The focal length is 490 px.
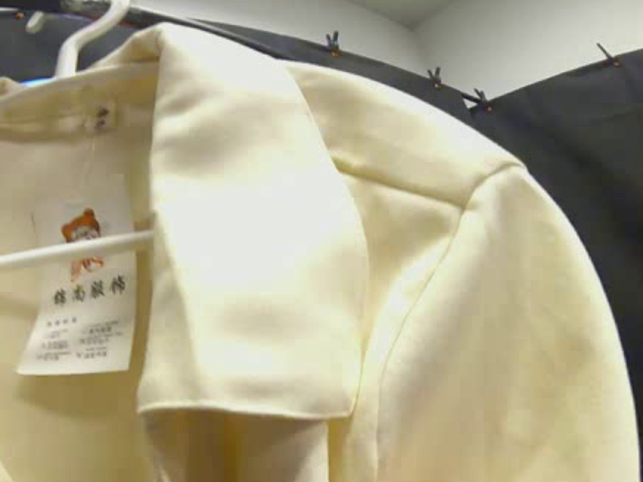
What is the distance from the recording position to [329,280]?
0.434ft

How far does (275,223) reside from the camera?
0.453 ft

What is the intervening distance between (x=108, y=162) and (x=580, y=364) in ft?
0.714

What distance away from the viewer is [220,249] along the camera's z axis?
0.418ft

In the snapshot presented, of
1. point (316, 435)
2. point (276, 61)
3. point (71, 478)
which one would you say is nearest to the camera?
point (316, 435)

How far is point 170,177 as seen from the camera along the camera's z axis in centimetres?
14.0

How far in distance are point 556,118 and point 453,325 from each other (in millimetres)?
1435

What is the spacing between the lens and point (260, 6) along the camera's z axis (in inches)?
85.61

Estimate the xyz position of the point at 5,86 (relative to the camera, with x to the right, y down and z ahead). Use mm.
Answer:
(-147, -102, 189)

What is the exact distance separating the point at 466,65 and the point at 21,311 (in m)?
2.649

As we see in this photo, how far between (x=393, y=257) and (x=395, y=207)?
2.1 cm

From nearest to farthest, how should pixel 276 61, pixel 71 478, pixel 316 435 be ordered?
1. pixel 316 435
2. pixel 71 478
3. pixel 276 61

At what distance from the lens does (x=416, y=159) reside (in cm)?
17.8

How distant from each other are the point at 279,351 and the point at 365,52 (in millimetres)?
2658

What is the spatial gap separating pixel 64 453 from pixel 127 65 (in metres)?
0.198

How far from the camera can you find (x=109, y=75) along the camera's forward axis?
197 millimetres

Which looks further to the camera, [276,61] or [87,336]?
[276,61]

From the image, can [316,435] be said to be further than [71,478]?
No

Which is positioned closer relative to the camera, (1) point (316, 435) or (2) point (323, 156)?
(1) point (316, 435)

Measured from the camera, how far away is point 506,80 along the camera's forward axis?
2.130 meters

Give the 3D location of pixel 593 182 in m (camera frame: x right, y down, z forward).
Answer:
(0.766, -0.240, 1.169)

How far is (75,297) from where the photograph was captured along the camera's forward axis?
0.169 m

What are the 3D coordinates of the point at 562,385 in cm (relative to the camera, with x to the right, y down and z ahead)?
(9.2, 5.2, 15.1)
